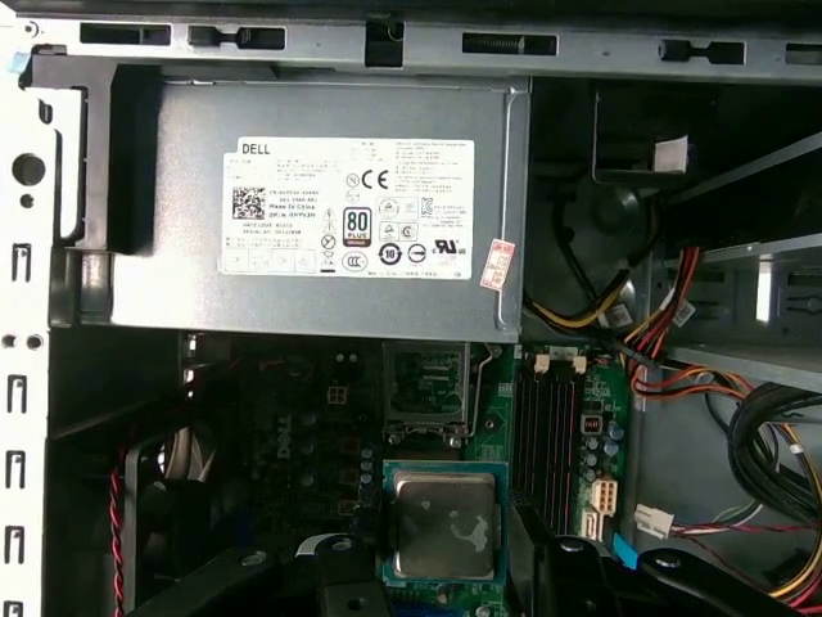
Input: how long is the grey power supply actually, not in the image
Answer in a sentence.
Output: The span of the grey power supply along its longest direction is 0.115 m.
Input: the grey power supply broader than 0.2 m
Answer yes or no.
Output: No.
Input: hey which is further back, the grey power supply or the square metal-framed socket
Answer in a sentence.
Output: As for the grey power supply and the square metal-framed socket, the farther away is the square metal-framed socket.
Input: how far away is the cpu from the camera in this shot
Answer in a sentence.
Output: Measured from the camera, the cpu is 0.152 m away.
